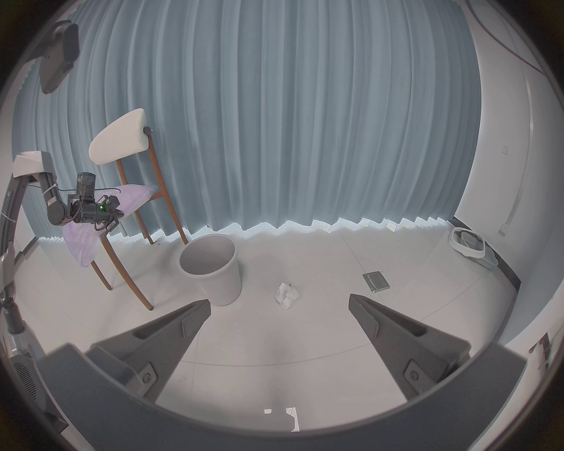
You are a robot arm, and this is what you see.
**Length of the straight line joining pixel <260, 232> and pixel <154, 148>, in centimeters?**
78.1 centimeters

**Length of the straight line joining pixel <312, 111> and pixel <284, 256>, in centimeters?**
74.2 centimeters

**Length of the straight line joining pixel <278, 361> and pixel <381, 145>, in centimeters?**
110.1 centimeters

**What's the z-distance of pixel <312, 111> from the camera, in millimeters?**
628 millimeters

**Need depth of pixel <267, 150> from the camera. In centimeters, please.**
75.0 centimeters

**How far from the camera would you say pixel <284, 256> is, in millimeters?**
804 millimeters

